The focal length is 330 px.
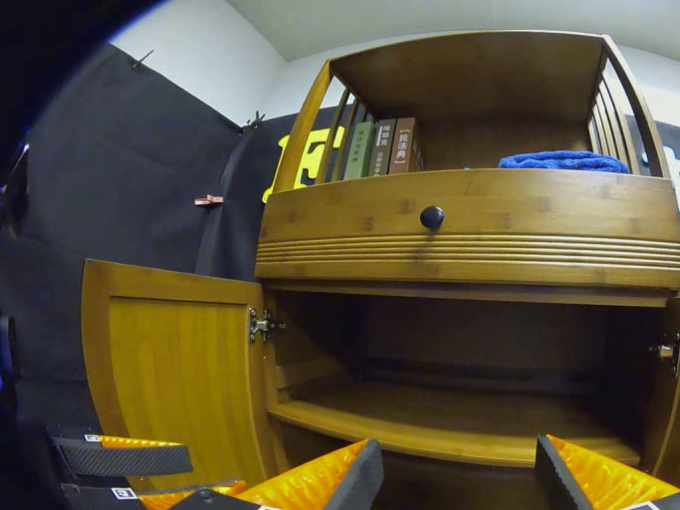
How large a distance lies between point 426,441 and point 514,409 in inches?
8.07

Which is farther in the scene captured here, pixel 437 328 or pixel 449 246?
pixel 437 328

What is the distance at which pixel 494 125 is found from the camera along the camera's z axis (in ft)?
2.308

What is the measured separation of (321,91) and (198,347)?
1.796ft

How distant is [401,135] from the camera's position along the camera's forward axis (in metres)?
0.653

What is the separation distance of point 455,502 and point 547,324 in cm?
50.5

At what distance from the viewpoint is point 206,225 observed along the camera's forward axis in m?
1.057

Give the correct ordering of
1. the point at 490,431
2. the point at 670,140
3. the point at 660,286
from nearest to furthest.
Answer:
the point at 660,286, the point at 490,431, the point at 670,140

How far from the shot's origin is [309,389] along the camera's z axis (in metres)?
0.533

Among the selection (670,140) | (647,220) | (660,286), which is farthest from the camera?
(670,140)

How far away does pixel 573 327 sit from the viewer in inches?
20.14

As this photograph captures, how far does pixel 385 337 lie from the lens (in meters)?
0.709

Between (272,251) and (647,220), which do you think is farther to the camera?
(272,251)

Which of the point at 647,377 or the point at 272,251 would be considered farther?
the point at 272,251

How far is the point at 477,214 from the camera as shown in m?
0.308

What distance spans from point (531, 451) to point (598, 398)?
0.302 meters

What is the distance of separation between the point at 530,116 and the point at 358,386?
2.721ft

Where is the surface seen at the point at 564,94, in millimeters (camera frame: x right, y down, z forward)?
(446, -448, 510)

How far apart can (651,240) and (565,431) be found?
32.5 centimetres

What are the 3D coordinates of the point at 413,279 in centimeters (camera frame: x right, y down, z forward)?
(7.7, 2.9, 32.6)

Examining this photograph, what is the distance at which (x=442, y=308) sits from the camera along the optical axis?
0.663 m

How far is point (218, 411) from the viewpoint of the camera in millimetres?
354

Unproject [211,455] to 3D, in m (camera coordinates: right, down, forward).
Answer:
(-0.198, 0.269, 0.319)
